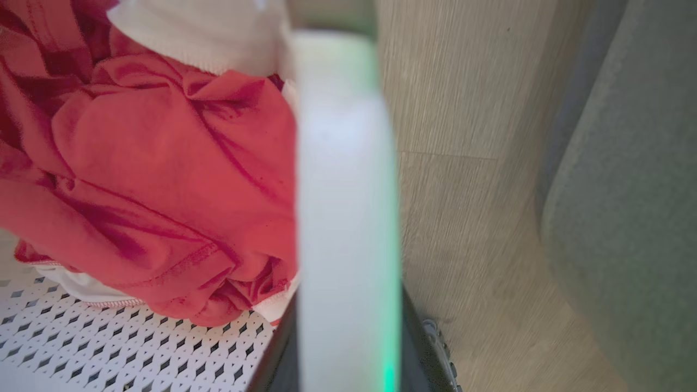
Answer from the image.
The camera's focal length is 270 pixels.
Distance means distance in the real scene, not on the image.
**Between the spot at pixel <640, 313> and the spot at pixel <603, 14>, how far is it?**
approximately 6.7 inches

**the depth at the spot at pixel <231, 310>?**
approximately 8.4 inches

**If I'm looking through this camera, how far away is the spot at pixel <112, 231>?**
approximately 6.8 inches

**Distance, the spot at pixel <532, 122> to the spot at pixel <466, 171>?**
approximately 3.2 inches

